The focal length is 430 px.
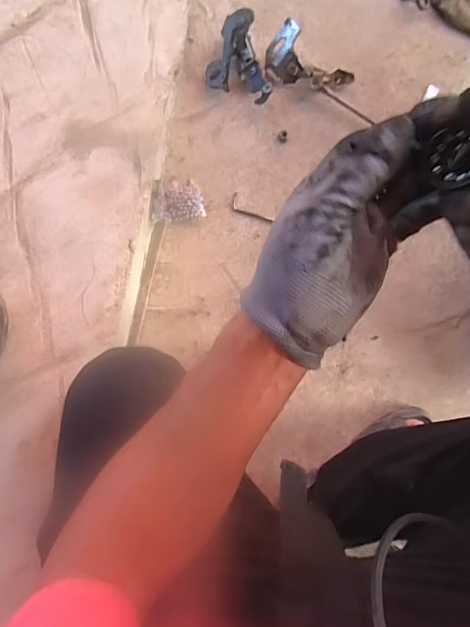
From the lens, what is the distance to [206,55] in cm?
70.2

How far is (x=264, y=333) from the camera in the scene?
26.1 centimetres

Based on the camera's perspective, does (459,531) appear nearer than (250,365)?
No

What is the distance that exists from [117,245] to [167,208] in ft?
0.526

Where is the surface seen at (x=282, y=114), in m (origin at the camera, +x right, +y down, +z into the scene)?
(0.079, -0.329, 0.711)

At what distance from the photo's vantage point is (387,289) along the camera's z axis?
729mm

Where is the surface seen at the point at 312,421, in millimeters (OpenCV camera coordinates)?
(129, 179, 712)

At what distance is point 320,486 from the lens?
2.093 feet

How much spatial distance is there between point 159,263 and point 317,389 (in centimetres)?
33.0

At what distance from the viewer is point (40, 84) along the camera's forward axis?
0.595m

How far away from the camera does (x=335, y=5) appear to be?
0.734 meters

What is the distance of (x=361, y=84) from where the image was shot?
2.415 feet

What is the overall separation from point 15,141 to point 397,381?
68.5 centimetres

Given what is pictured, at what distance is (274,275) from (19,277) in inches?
15.37

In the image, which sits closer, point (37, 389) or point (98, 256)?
point (37, 389)

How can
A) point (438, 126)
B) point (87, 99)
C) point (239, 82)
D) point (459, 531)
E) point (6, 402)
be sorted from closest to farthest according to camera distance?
point (438, 126)
point (459, 531)
point (6, 402)
point (87, 99)
point (239, 82)

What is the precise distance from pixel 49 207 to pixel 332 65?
0.522 m

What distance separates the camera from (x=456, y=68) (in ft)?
2.516

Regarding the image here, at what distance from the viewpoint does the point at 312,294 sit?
24.5 centimetres

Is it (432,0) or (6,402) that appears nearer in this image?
(6,402)

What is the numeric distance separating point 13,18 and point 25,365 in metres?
0.503

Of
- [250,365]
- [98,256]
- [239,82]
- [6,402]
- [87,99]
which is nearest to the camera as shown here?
[250,365]

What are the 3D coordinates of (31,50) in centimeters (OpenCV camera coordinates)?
(-28.8, -37.2, 61.0)
